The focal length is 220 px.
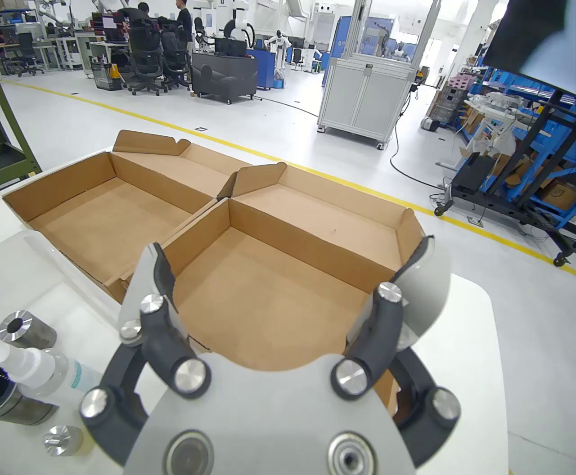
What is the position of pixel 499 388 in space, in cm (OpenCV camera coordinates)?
(30.1, 22.0, 26.0)

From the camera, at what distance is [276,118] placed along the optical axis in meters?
2.958

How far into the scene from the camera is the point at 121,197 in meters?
0.455

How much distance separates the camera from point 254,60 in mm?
3191

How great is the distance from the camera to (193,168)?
0.554 m

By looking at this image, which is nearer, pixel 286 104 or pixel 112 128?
pixel 112 128

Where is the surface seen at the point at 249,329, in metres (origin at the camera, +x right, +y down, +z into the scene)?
(-0.045, 0.139, 0.294)

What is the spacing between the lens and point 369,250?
13.81 inches

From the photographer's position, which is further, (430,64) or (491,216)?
(430,64)

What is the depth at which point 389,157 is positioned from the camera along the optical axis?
7.628 feet

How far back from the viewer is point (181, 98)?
10.726 ft

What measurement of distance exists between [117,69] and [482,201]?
4.924 metres

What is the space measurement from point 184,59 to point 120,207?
14.180 feet

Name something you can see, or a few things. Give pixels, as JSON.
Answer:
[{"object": "metal cylinder", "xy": [19, 331]}]

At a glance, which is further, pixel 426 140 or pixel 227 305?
pixel 426 140

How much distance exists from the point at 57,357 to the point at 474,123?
4373mm

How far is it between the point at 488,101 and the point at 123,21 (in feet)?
15.428

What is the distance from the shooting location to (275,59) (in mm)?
3962
